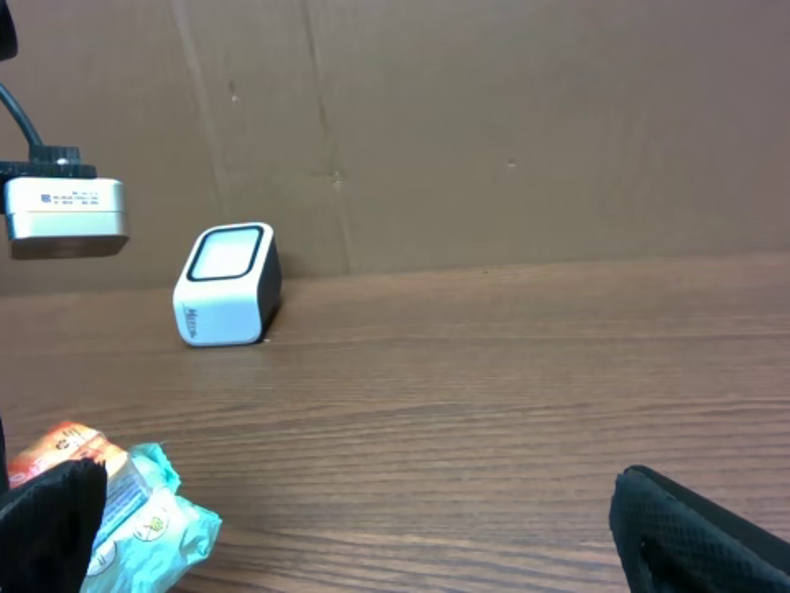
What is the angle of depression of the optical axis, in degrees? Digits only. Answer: 26
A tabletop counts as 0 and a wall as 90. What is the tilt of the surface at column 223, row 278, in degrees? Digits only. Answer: 20
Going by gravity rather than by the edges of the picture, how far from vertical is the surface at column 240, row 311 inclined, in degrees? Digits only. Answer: 3
